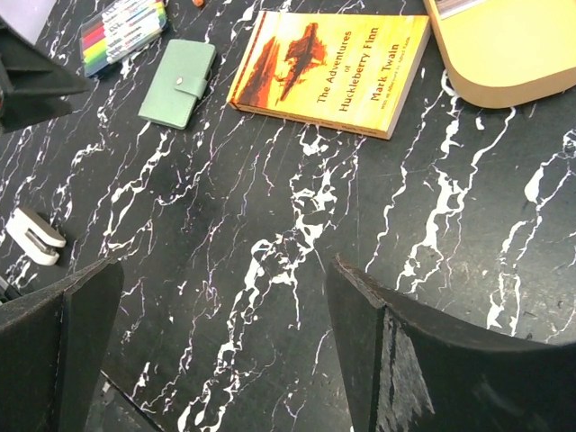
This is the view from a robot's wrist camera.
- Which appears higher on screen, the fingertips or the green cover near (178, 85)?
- The green cover near (178, 85)
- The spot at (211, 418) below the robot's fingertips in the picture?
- Yes
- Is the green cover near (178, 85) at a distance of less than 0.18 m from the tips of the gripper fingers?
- No
